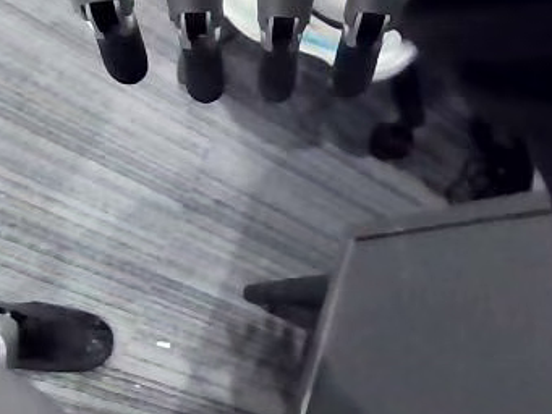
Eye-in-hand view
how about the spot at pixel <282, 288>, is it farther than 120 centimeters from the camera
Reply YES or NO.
NO
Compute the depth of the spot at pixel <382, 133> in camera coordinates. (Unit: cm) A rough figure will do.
77 centimeters.
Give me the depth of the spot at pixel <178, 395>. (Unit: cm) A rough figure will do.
Roughly 62 centimeters from the viewpoint.
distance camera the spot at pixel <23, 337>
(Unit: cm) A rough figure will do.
49 centimeters from the camera.
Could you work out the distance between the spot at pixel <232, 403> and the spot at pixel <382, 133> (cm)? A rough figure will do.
Roughly 45 centimeters in a straight line.
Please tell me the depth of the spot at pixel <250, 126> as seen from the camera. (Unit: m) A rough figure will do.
Roughly 0.68 meters from the viewpoint.
